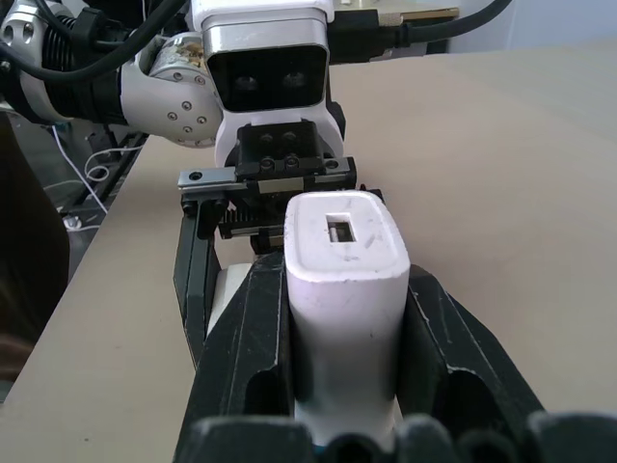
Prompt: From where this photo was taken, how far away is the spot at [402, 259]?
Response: 6.9 cm

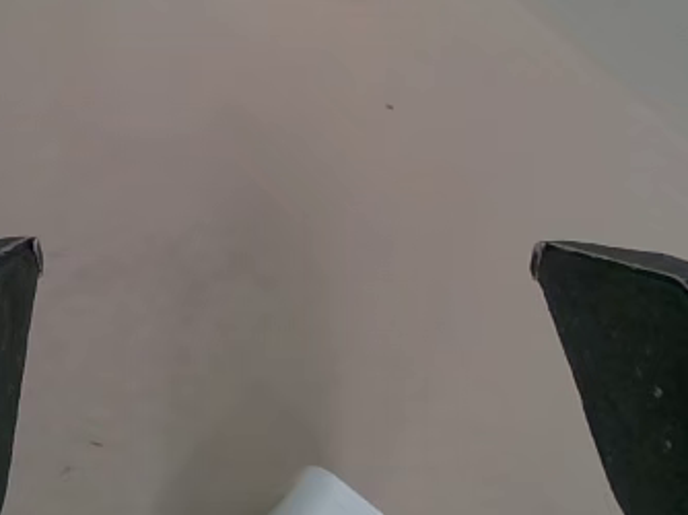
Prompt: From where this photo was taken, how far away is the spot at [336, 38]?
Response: 30.5 cm

